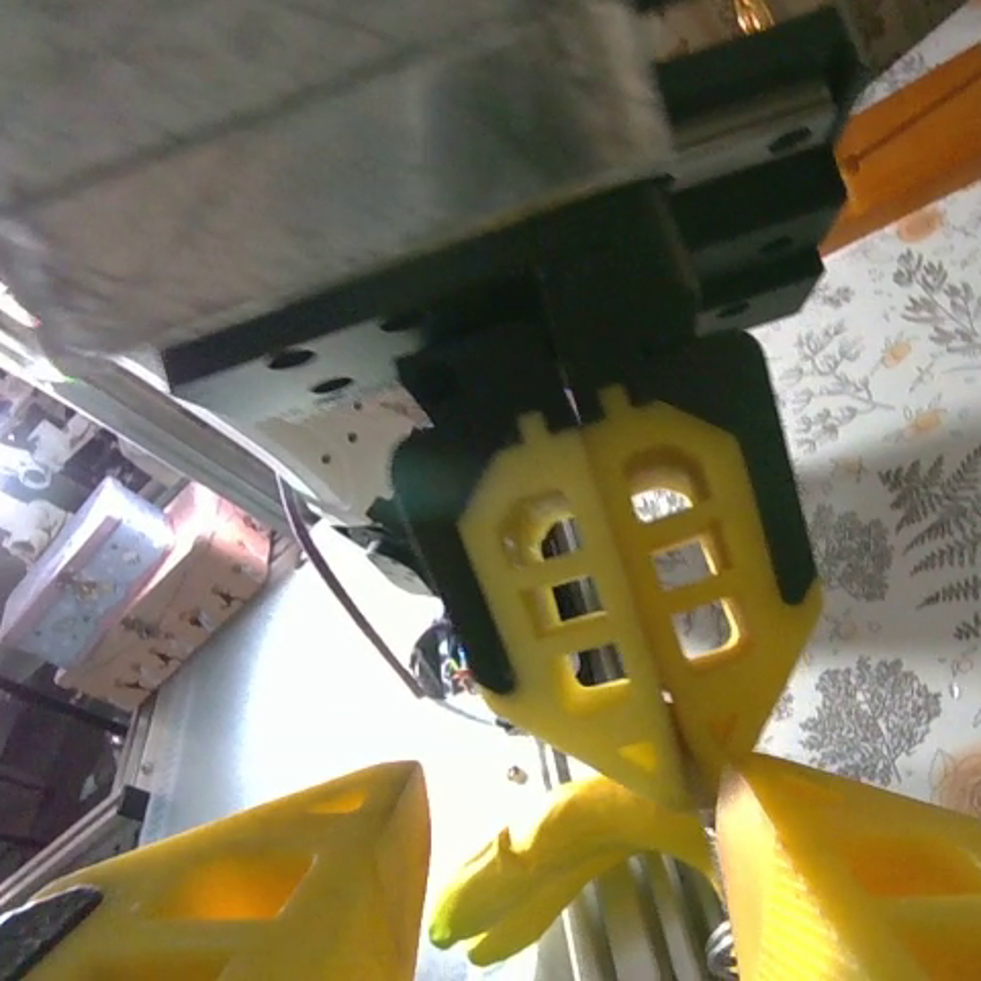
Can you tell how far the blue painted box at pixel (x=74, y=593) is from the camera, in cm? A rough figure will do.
approximately 77 centimeters
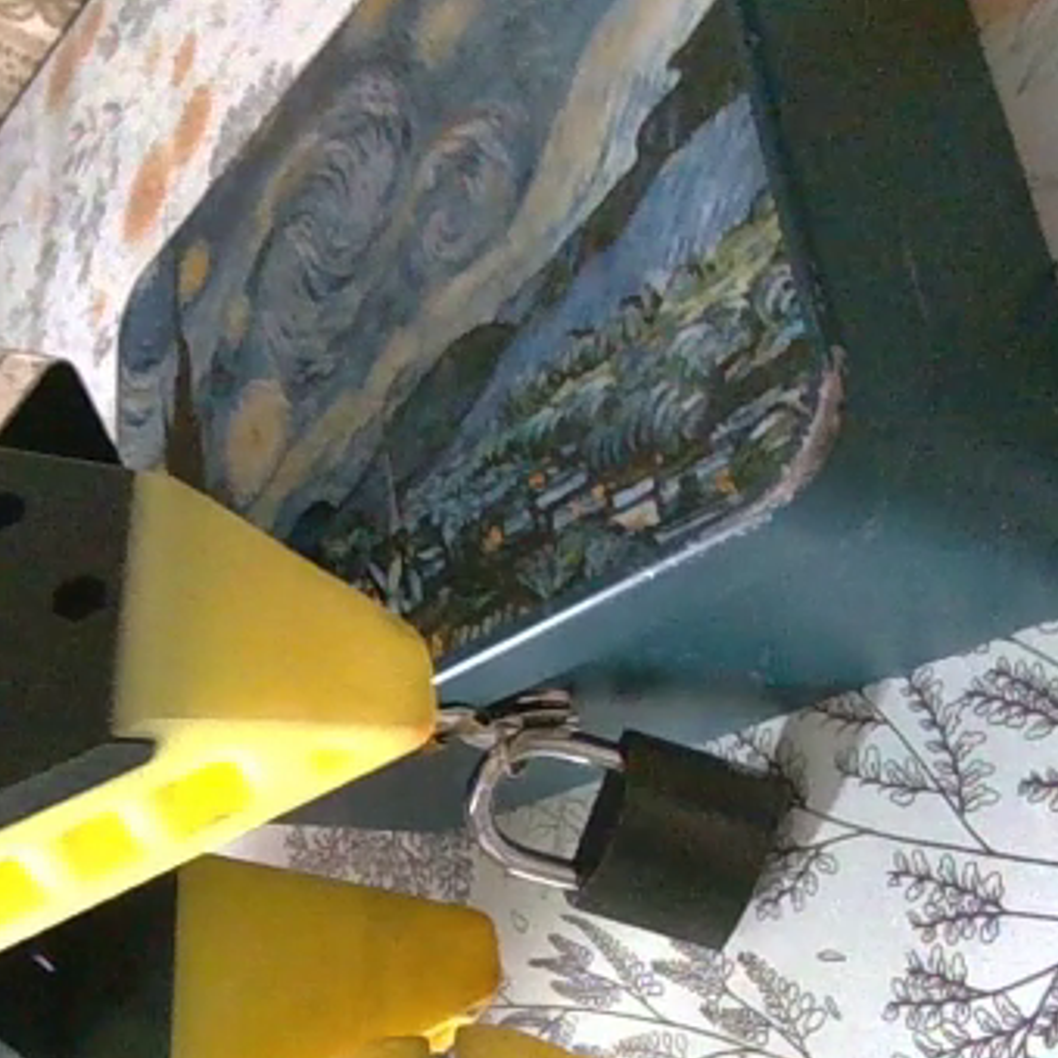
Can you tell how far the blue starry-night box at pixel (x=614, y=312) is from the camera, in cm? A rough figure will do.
approximately 15 centimeters
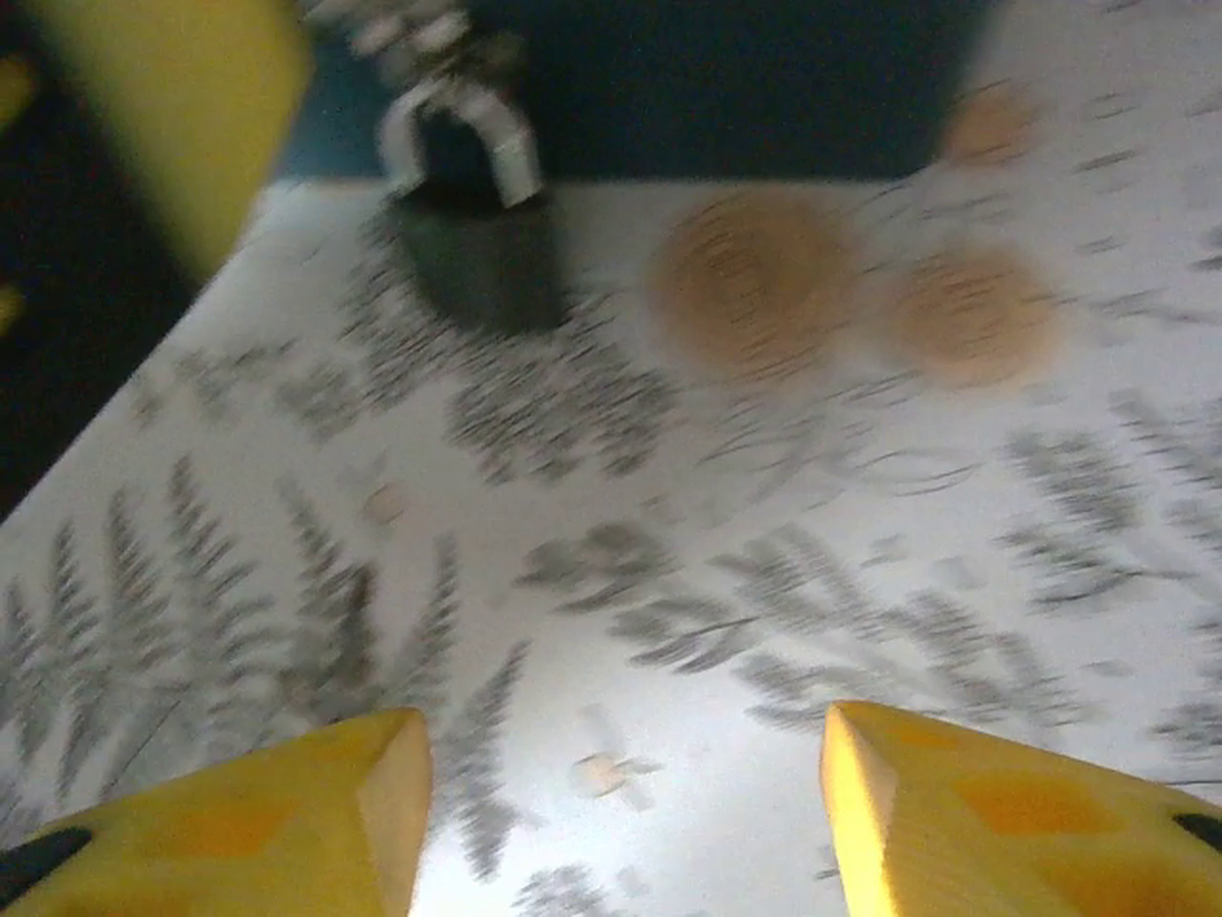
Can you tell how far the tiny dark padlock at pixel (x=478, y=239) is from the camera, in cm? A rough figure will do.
approximately 14 centimeters
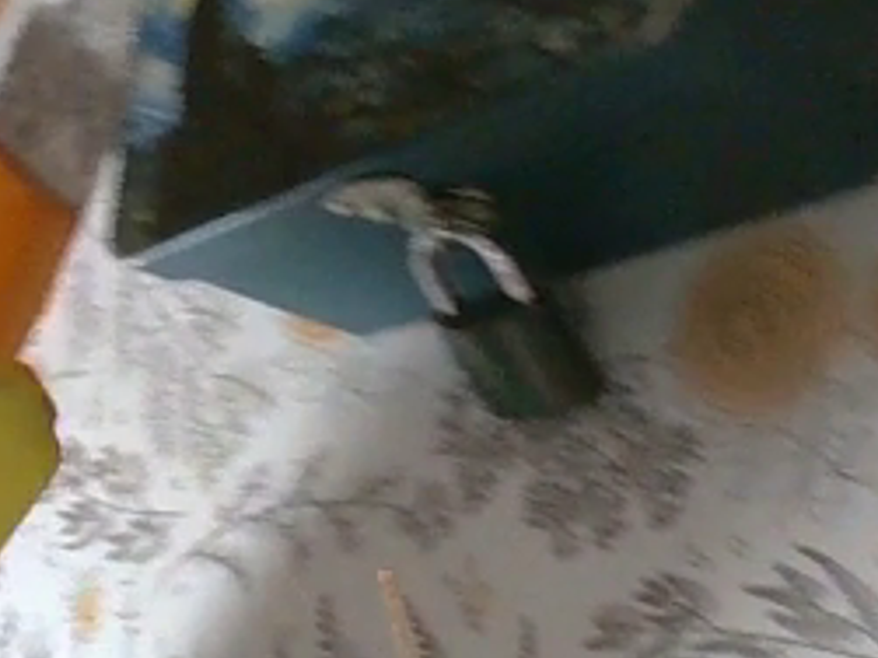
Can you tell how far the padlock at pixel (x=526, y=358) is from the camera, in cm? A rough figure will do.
approximately 30 centimeters
